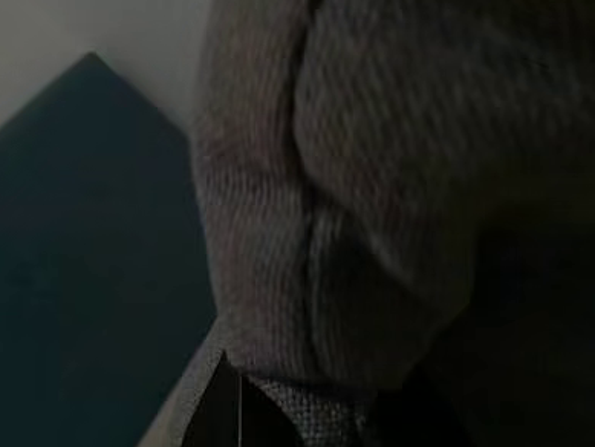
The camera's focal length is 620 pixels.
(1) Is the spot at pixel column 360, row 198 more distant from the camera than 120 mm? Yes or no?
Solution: No
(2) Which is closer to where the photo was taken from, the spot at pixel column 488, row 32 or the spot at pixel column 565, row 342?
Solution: The spot at pixel column 488, row 32
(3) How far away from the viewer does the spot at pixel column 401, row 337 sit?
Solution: 72 mm
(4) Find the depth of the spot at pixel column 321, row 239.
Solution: 62 mm
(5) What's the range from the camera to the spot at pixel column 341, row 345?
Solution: 71 mm
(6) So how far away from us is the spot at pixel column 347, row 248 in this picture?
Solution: 62 mm
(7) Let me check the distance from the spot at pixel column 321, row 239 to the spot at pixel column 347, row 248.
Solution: 3 mm
